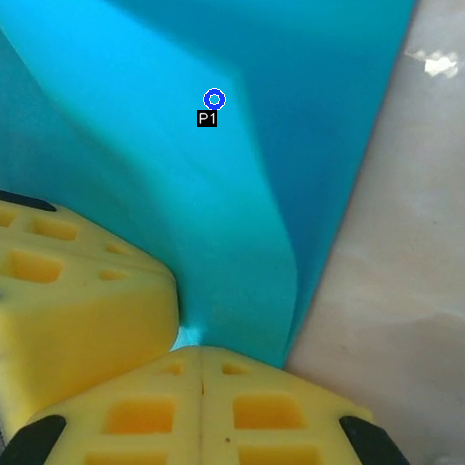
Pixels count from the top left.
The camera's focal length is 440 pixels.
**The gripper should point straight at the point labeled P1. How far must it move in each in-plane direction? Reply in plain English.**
That's 0.1 cm to the right and 5.7 cm up.

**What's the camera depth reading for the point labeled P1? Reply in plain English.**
Roughly 7.1 cm.

